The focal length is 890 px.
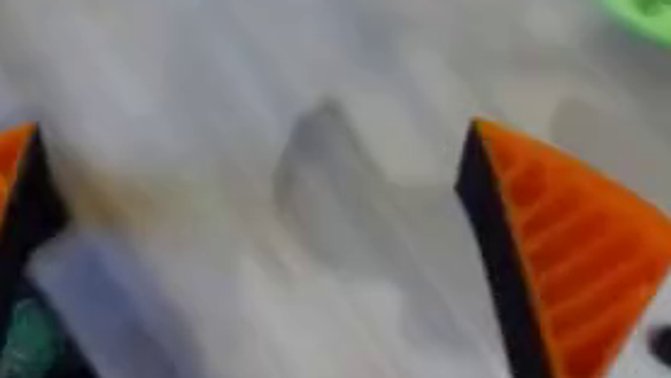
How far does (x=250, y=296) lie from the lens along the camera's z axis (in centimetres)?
40.8

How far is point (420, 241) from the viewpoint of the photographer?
0.385 meters

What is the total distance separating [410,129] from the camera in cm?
37.6

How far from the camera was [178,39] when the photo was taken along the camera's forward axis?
393 millimetres

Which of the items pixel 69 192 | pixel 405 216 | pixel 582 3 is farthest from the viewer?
pixel 69 192

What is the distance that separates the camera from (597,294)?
12.0 centimetres

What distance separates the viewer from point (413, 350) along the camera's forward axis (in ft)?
1.296

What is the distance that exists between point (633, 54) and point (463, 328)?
0.430 ft

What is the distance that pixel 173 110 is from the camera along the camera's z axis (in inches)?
15.72

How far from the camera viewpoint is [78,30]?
403 mm

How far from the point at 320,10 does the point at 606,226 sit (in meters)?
0.261

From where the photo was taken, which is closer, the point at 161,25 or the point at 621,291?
the point at 621,291

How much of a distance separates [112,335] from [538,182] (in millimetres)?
329

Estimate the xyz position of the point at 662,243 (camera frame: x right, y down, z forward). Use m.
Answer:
(0.044, 0.007, 0.128)

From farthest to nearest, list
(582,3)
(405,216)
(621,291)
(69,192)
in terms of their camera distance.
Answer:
1. (69,192)
2. (405,216)
3. (582,3)
4. (621,291)

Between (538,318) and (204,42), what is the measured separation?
0.296 metres

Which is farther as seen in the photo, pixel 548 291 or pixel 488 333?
pixel 488 333

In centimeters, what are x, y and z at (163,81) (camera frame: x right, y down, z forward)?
(-7.9, -4.9, 39.8)

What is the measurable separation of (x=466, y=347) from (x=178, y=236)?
0.137 m

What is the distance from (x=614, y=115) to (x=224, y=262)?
17.8 cm

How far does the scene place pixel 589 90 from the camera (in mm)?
357

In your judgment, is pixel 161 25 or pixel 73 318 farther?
pixel 73 318

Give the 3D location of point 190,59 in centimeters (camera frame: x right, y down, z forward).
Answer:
(-6.6, -5.9, 39.3)
